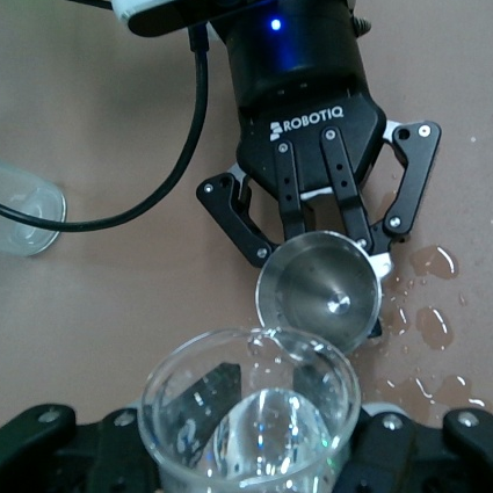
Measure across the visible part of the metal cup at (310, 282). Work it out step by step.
Real size ≈ 4.8 cm
Opposite edges: (263, 267), (380, 305)
Size in the image = √((380 − 263)² + (305 − 267)²) = 123 px
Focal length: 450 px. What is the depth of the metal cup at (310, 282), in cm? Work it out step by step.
Distance = focal length × real size / size in the image = 450 × 4.8 / 123 = 17.6 cm
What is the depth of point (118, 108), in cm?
41.4
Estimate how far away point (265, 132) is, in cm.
23.3
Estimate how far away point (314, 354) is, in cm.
13.4
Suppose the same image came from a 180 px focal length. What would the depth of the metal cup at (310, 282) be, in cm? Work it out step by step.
Distance = focal length × real size / size in the image = 180 × 4.8 / 123 = 7.0 cm
